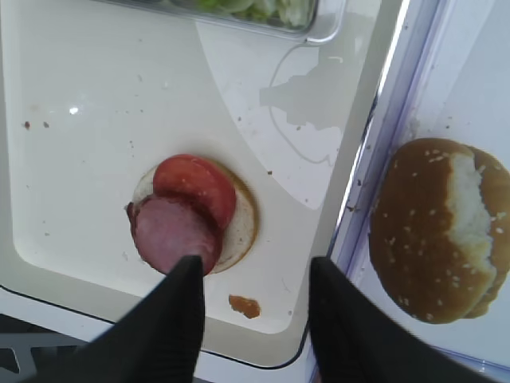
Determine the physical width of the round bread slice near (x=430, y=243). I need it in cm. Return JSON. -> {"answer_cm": 5.8}
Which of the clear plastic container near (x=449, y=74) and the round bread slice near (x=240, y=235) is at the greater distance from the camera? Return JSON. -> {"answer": "round bread slice"}
